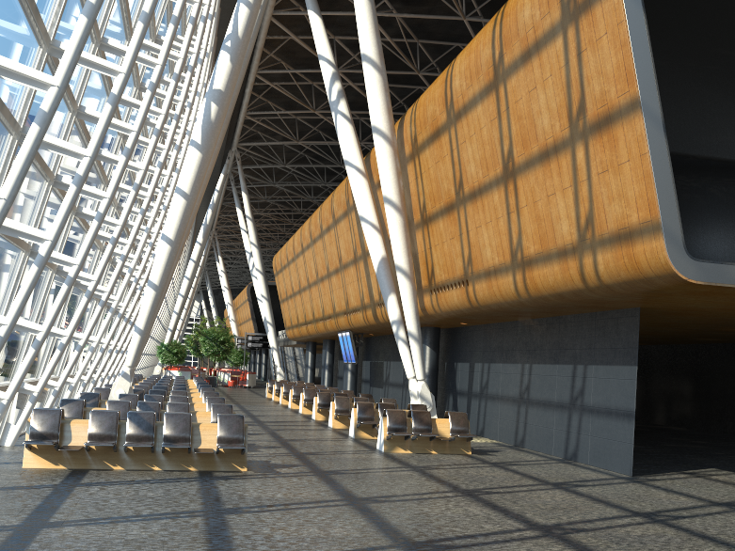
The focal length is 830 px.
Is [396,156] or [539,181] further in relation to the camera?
[396,156]

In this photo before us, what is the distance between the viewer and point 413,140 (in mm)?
20112

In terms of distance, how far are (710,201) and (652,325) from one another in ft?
11.6

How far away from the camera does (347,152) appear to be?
24.1 meters

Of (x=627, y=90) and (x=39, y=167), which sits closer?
(x=627, y=90)

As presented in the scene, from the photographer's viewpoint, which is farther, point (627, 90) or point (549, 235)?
point (549, 235)

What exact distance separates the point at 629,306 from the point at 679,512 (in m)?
4.80

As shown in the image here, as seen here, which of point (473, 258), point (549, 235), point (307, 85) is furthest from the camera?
point (307, 85)

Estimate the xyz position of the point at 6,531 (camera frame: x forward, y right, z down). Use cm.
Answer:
(782, -343, 243)

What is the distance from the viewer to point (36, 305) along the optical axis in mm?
14941

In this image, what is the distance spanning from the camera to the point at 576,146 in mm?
12597

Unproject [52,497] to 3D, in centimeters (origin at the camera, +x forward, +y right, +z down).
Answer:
(977, -373, 263)

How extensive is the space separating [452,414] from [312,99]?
36192mm

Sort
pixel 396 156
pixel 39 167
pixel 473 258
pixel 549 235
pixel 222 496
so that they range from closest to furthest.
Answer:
pixel 222 496
pixel 39 167
pixel 549 235
pixel 473 258
pixel 396 156

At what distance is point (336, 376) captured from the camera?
43086mm

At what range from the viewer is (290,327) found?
47672 mm

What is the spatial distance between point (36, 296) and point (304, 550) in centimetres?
912

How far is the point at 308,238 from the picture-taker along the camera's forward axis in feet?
120

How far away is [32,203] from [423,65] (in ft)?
116

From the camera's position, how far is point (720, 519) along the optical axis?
10.1m

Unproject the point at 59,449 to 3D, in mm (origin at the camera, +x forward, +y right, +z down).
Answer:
(11904, -4407, 2503)

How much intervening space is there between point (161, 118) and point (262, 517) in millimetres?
9322

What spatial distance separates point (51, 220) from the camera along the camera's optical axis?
46.1ft
